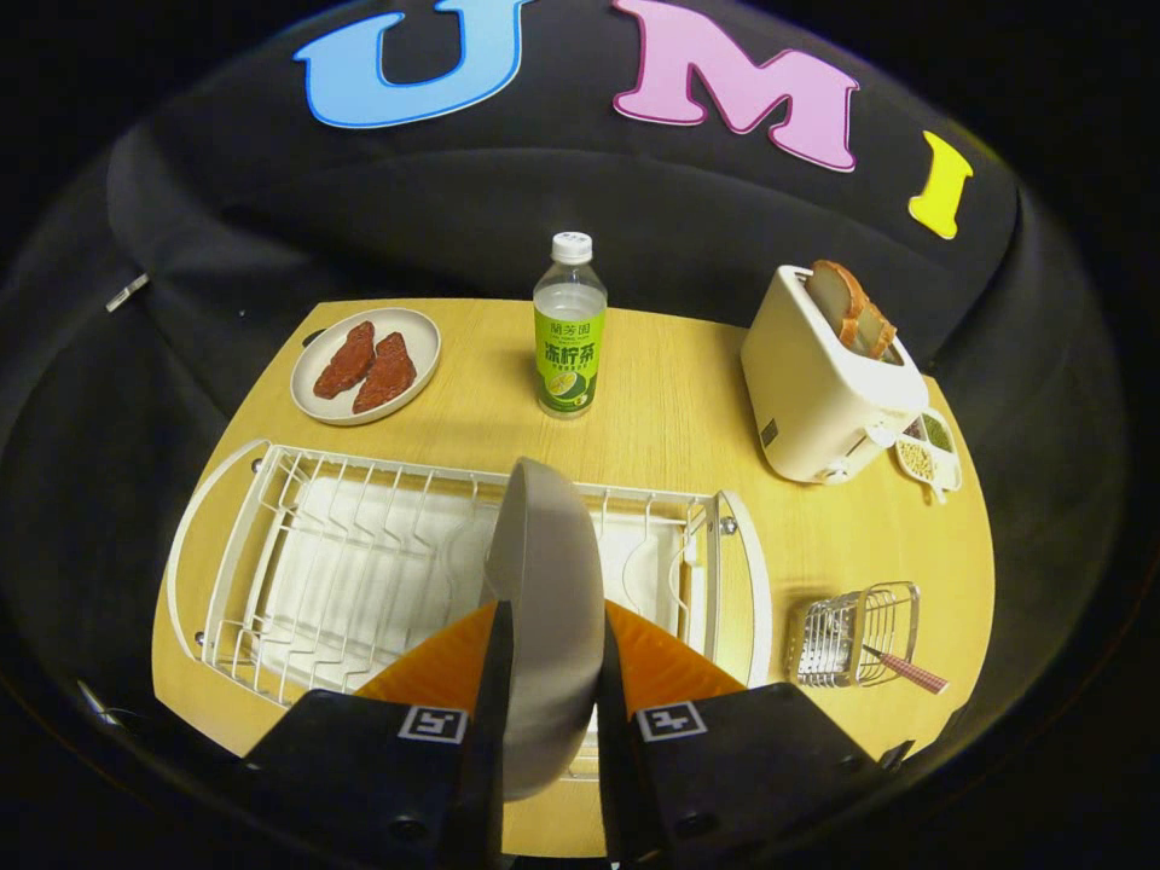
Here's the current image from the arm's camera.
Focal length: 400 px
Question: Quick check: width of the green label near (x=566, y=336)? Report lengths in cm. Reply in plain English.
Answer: The green label near (x=566, y=336) measures 5.5 cm across.

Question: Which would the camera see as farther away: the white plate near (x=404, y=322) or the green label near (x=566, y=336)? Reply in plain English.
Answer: Of the pair the white plate near (x=404, y=322) and the green label near (x=566, y=336), the one farther out is the white plate.

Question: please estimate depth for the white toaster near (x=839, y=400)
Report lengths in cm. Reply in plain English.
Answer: By my estimate, the white toaster near (x=839, y=400) is 26.0 cm from the camera.

